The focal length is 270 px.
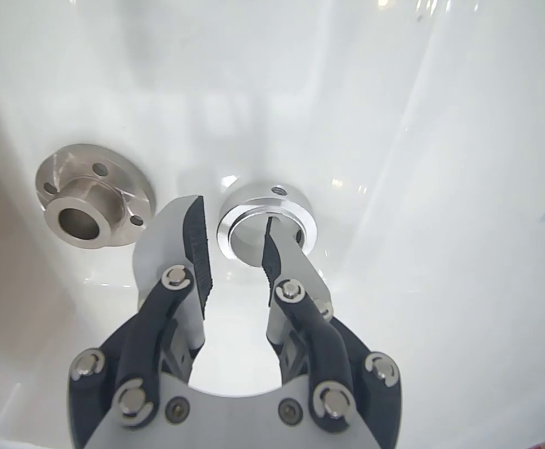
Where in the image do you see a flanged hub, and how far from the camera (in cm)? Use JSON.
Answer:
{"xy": [94, 202], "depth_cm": 10.1}

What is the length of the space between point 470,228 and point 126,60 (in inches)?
7.32

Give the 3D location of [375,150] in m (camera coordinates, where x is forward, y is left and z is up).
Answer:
(0.123, -0.045, 0.032)

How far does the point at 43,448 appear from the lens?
9.5 centimetres

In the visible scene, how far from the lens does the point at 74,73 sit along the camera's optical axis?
89 mm

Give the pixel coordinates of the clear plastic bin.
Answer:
(444,94)

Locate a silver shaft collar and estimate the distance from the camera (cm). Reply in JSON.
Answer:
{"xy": [266, 192], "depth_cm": 12.2}

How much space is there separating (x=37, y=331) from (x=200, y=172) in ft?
0.422

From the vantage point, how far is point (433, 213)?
148mm

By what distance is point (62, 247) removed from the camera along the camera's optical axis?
0.138m

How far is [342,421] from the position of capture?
57mm

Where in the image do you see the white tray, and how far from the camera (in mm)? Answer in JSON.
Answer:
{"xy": [388, 94], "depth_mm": 108}

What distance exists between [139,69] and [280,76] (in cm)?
5.3

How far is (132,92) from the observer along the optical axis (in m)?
0.096

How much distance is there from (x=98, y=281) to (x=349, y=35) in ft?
0.611

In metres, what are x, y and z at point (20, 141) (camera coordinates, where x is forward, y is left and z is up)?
(0.100, 0.111, 0.037)

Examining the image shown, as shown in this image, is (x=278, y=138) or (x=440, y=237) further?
(x=440, y=237)

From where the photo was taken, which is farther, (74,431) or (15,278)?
(15,278)

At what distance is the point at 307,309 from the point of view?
85 millimetres

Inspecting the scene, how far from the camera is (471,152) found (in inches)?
5.00

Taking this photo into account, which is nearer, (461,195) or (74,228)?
(74,228)
